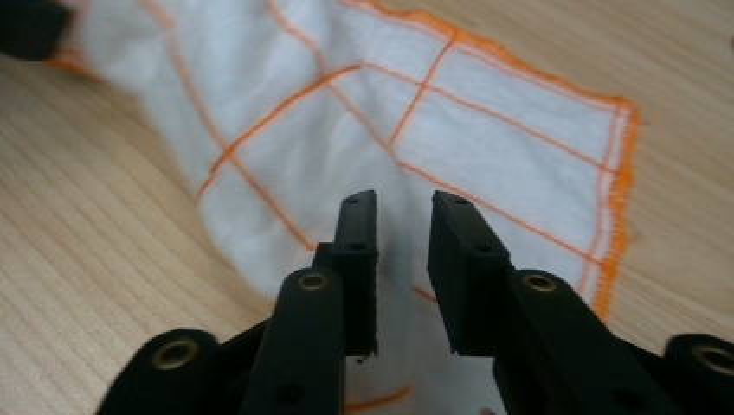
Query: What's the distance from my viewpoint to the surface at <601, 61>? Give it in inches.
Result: approx. 7.7in
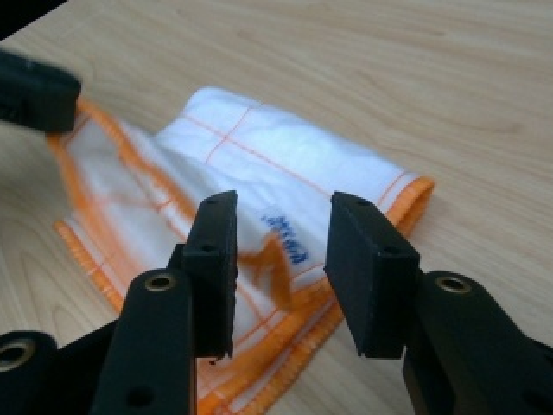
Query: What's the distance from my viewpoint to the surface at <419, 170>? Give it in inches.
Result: approx. 7.6in
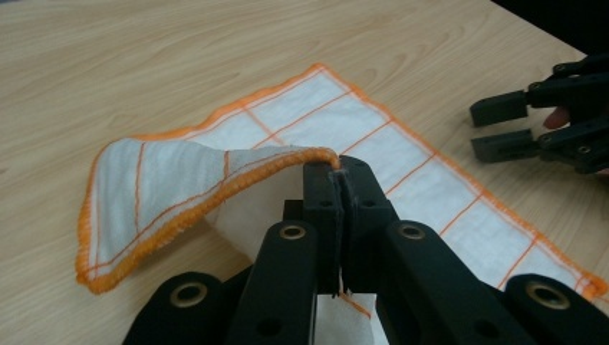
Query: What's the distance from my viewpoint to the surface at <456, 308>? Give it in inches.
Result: approx. 2.0in
